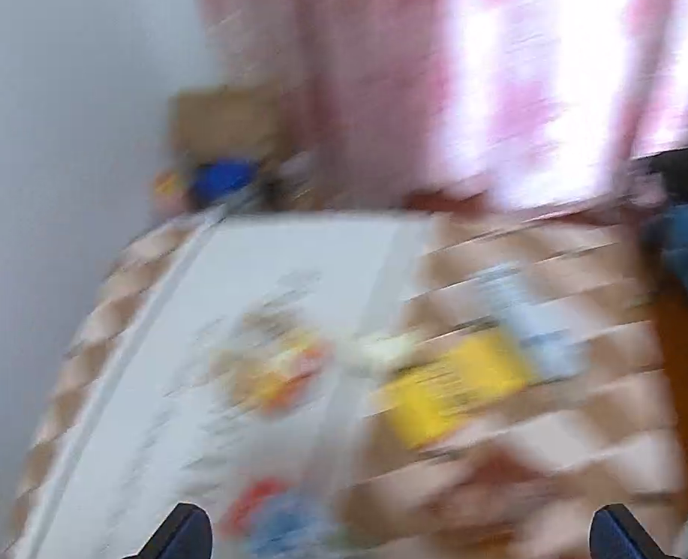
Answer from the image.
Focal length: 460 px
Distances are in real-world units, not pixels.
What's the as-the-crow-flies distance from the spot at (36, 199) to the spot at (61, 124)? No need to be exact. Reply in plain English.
It's about 16 cm.

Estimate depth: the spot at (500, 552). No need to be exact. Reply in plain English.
That's 24 cm.

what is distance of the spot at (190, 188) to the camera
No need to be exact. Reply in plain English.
I'd say 113 cm.

